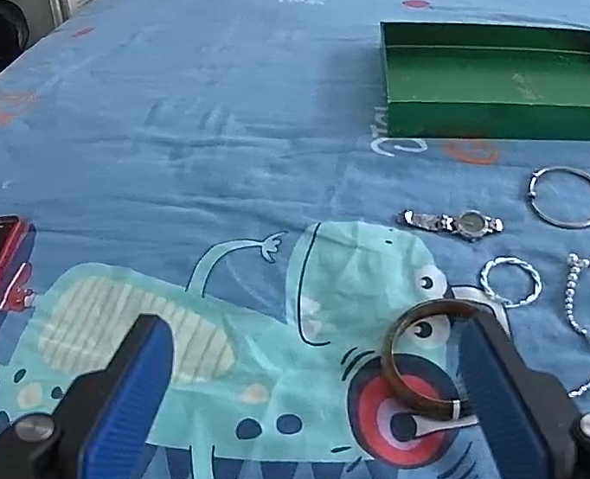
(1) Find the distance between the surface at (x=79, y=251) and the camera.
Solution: approximately 381 mm
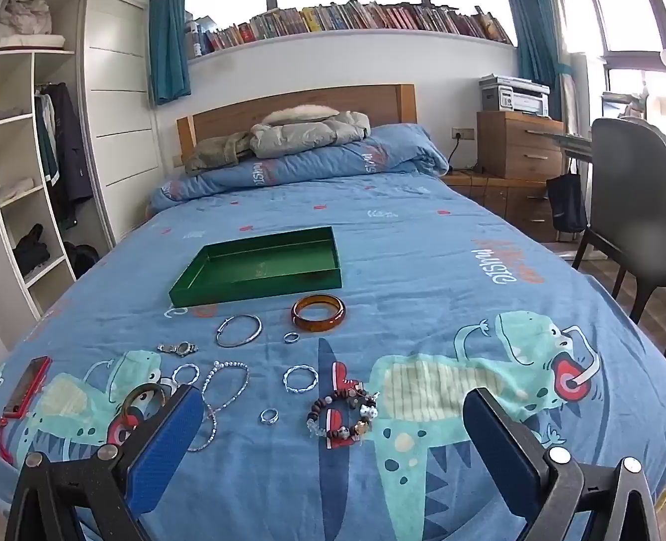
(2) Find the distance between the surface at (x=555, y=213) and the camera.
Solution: approximately 1436 mm
